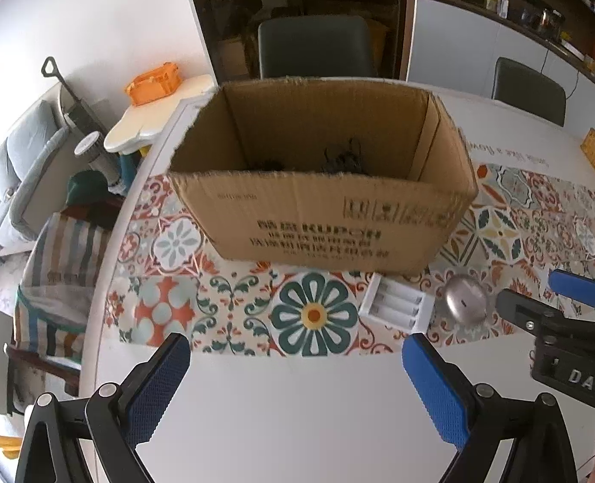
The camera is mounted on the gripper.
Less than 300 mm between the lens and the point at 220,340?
Yes.

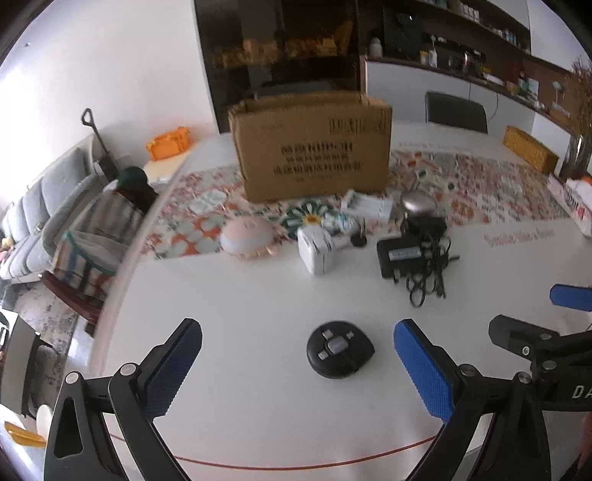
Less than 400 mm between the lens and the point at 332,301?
Yes.

